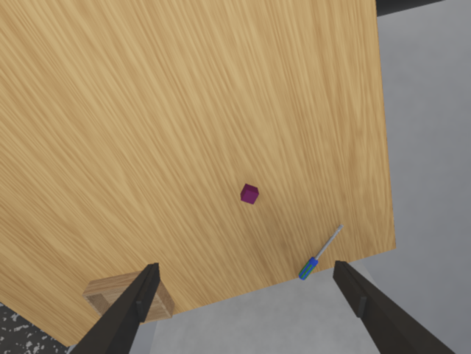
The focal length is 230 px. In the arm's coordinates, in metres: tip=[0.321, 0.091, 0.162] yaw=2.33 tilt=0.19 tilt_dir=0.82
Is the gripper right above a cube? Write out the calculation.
Cube: at (249, 194)
Going straight down, the gripper lands at: (233, 136)
Gap right in the image ~ 0.022 m
Gap up in the image ~ -0.076 m
Image right, in the arm's axes = (cos(yaw), sin(yaw)) = (cos(2.33), sin(2.33)) = (-0.688, 0.725)
Image up, in the arm's axes = (-sin(yaw), cos(yaw)) = (-0.725, -0.688)
Move = gap right * image right + gap up * image up = 0.022 * (-0.688, 0.725) + (-0.076) * (-0.725, -0.688) = (0.040, 0.068) m
Goal = tip + move = (0.321, 0.091) + (0.040, 0.068) = (0.361, 0.159) m
Length of the move = sqrt(0.040**2 + 0.068**2) = 0.079 m
Lined up (within 0.02 m)? 0.079 >= 0.02, so no
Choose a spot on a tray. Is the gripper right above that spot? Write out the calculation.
Tray: at (123, 282)
Going straight down, the gripper lands at: (233, 136)
Gap right in the image ~ -0.184 m
Gap up in the image ~ -0.247 m
Image right, in the arm's axes = (cos(yaw), sin(yaw)) = (cos(2.33), sin(2.33)) = (-0.688, 0.725)
Image up, in the arm's axes = (-sin(yaw), cos(yaw)) = (-0.725, -0.688)
Move = gap right * image right + gap up * image up = -0.184 * (-0.688, 0.725) + (-0.247) * (-0.725, -0.688) = (0.306, 0.037) m
Goal = tip + move = (0.321, 0.091) + (0.306, 0.037) = (0.627, 0.128) m
Length of the move = sqrt(0.306**2 + 0.037**2) = 0.308 m
Lined up (within 0.02 m)? 0.308 >= 0.02, so no
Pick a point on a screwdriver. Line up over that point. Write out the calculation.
Screwdriver: at (315, 259)
Going straight down, the gripper lands at: (233, 136)
Gap right in the image ~ 0.141 m
Gap up in the image ~ -0.216 m
Image right, in the arm's axes = (cos(yaw), sin(yaw)) = (cos(2.33), sin(2.33)) = (-0.688, 0.725)
Image up, in the arm's axes = (-sin(yaw), cos(yaw)) = (-0.725, -0.688)
Move = gap right * image right + gap up * image up = 0.141 * (-0.688, 0.725) + (-0.216) * (-0.725, -0.688) = (0.060, 0.251) m
Goal = tip + move = (0.321, 0.091) + (0.060, 0.251) = (0.381, 0.342) m
Length of the move = sqrt(0.060**2 + 0.251**2) = 0.258 m
Lined up to begin with (within 0.02 m)? 0.258 >= 0.02, so no
